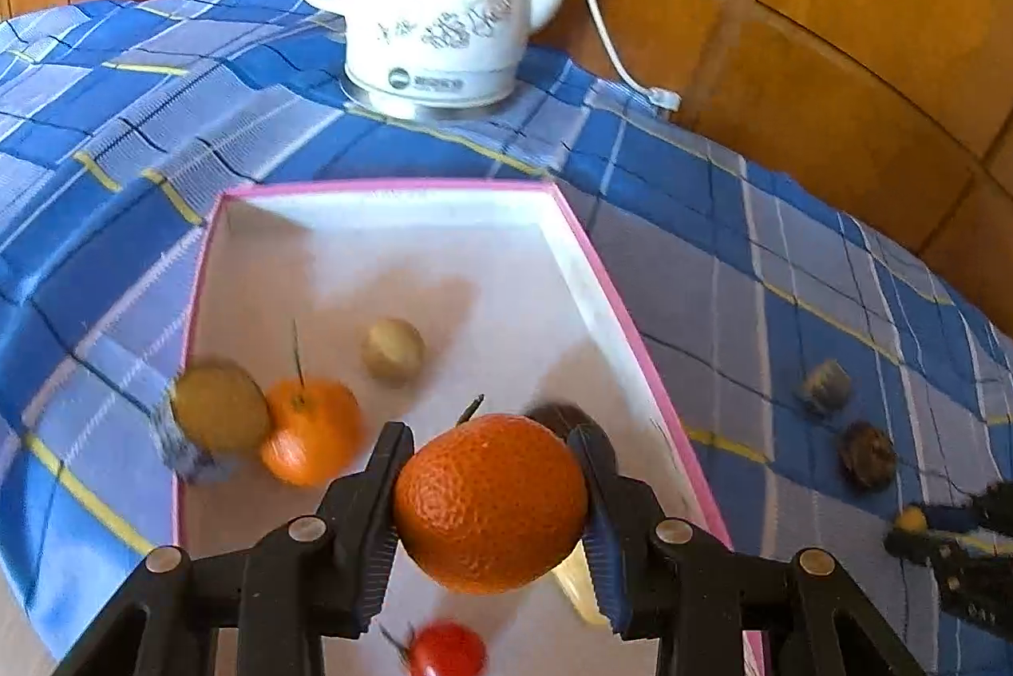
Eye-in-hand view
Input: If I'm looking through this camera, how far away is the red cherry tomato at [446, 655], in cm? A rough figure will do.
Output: 12 cm
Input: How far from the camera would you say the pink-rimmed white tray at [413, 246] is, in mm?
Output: 260 mm
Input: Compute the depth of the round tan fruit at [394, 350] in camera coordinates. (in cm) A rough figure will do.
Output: 19 cm
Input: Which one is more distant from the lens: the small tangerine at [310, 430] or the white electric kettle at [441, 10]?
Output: the white electric kettle
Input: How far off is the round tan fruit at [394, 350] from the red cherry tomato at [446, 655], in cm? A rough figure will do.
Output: 12 cm
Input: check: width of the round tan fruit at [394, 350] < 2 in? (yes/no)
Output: yes
